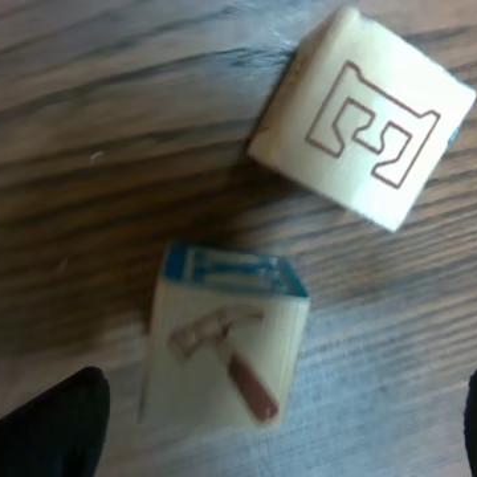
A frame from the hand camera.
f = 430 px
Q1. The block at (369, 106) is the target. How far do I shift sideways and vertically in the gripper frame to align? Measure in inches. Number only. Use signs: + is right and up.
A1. 0.6, 2.4

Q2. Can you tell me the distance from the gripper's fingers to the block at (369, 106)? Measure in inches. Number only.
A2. 2.5

